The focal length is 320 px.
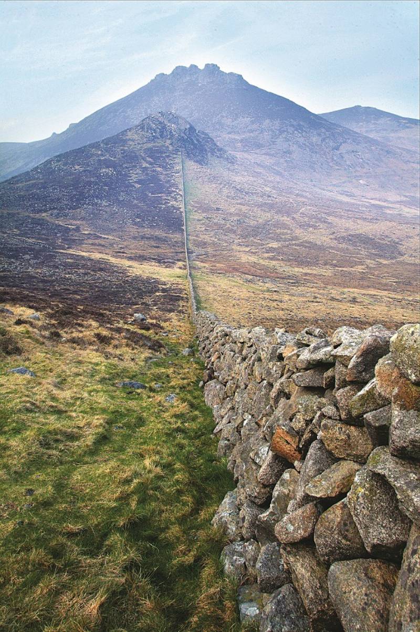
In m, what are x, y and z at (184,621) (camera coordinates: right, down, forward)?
(-0.33, 3.92, 4.09)

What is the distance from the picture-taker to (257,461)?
607cm

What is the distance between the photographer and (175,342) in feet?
70.0

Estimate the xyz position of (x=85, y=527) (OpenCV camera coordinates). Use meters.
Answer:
(-2.17, 3.70, 5.57)

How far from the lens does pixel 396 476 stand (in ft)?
9.81

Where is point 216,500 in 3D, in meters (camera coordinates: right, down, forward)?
(0.13, 3.86, 6.68)

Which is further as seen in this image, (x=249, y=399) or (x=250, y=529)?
(x=249, y=399)

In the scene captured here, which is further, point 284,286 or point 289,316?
point 284,286

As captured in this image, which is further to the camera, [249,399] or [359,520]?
[249,399]

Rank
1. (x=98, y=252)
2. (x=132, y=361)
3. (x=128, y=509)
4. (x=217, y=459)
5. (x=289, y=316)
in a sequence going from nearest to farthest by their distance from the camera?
(x=128, y=509) → (x=217, y=459) → (x=132, y=361) → (x=289, y=316) → (x=98, y=252)

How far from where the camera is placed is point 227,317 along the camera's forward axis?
3059 centimetres

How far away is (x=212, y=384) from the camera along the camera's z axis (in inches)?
503

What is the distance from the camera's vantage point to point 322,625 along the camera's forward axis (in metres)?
3.37

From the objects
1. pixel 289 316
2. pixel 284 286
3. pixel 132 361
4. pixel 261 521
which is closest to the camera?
pixel 261 521

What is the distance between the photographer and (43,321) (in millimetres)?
19141

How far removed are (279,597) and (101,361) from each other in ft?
42.4

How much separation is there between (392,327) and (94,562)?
35.1 meters

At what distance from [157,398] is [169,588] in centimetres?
768

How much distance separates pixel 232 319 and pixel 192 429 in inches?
798

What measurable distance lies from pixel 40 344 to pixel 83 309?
34.0 ft

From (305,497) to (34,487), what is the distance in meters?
5.39

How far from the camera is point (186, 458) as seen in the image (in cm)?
830

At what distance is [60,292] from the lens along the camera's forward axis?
33062 millimetres
